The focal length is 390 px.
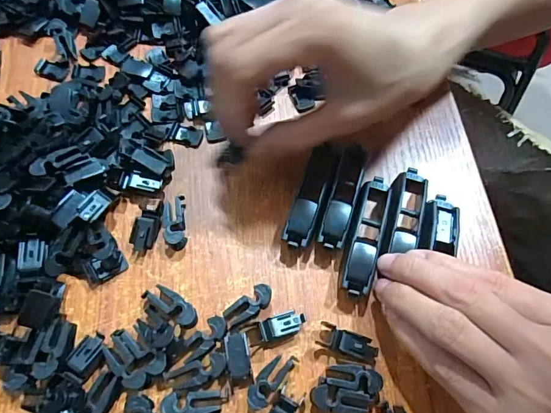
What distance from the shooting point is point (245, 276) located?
0.706 ft

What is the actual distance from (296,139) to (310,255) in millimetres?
67

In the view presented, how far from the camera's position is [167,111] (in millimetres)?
257

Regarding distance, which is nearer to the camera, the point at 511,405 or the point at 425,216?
the point at 511,405

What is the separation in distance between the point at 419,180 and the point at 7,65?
0.28 m

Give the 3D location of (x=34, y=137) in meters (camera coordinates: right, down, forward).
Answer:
(-0.137, -0.039, 0.230)

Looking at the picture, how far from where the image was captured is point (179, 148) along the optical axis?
24.8 cm

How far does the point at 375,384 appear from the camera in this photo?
0.605ft

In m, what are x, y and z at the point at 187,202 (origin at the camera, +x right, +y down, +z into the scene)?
(-0.051, -0.002, 0.232)

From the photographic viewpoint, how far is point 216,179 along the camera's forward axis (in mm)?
237

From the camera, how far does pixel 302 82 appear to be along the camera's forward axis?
17.3cm

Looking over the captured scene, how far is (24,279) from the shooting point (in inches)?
7.73

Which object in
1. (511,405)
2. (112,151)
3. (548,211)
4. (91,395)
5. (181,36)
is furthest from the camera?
(548,211)

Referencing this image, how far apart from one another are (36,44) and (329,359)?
283mm

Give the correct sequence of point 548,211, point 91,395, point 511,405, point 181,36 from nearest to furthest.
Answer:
point 511,405, point 91,395, point 181,36, point 548,211

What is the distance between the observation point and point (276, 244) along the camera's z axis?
223 mm

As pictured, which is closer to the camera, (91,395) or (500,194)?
(91,395)

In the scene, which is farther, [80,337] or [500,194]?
[500,194]

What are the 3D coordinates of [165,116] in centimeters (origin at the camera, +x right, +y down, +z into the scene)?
(-7.0, -5.7, 25.5)

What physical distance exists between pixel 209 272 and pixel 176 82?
0.13m

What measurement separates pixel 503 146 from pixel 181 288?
28.1 centimetres

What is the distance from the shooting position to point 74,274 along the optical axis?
0.700 ft

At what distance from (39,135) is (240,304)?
0.15 meters
